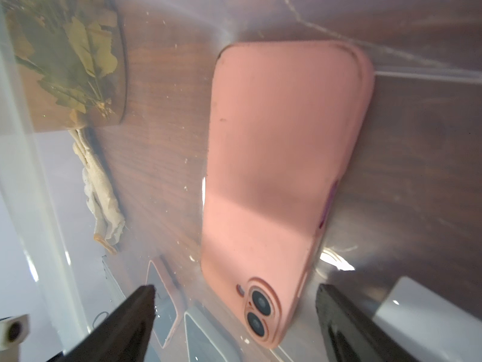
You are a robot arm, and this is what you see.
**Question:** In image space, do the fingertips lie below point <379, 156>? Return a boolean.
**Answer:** True.

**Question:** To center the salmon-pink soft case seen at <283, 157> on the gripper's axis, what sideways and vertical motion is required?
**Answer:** Right: 2.5 centimeters; up: 5.7 centimeters.

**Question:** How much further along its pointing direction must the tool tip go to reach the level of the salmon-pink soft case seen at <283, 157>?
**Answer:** Roughly 2.2 centimeters.

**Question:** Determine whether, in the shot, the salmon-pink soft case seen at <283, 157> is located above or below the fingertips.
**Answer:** Above.

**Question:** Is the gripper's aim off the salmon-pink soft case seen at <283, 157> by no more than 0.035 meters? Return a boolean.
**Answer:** False

